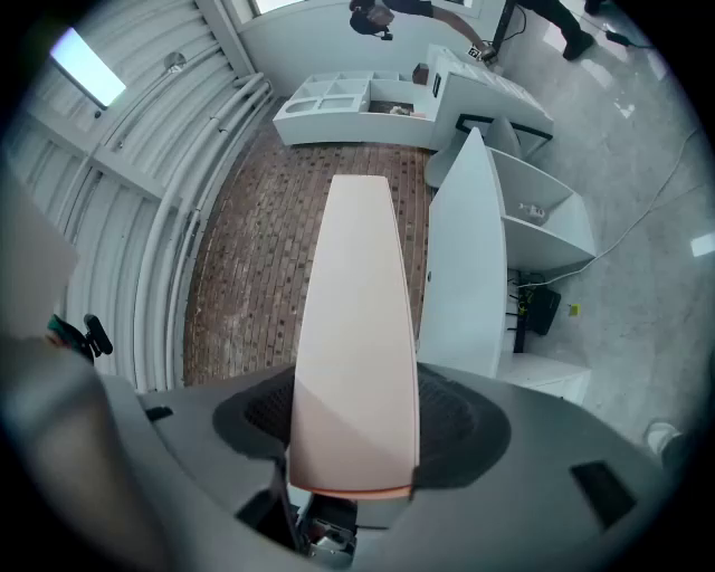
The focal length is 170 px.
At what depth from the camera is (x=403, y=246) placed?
100.3 centimetres

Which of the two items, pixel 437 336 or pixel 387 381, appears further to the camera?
pixel 437 336

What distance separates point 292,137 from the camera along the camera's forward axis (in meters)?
1.06

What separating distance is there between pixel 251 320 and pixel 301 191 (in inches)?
38.15

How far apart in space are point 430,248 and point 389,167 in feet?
2.34

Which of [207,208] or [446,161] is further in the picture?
[207,208]

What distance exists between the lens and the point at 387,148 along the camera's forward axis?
1131mm

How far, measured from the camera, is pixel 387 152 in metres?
1.12

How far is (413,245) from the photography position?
99.9 cm

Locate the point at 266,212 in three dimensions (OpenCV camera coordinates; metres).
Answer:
(-0.677, -0.522, 1.111)

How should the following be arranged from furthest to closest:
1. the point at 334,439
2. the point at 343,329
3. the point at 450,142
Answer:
the point at 450,142 > the point at 343,329 > the point at 334,439

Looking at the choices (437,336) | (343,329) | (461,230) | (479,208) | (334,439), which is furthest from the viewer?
(437,336)

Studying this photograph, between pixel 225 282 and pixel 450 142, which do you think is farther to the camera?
pixel 225 282

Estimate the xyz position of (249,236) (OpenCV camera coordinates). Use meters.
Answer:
(-0.792, -0.344, 1.092)

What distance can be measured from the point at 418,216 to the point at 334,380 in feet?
3.75

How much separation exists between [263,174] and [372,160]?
0.92 meters

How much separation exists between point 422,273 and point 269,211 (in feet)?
3.77

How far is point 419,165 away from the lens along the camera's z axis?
1.09 m

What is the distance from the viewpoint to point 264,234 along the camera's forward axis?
3.558 ft

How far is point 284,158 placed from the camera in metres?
1.19

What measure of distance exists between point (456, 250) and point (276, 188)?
1307 millimetres

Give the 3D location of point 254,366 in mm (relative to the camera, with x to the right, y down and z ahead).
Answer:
(-687, 560, 951)

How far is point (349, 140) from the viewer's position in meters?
1.06
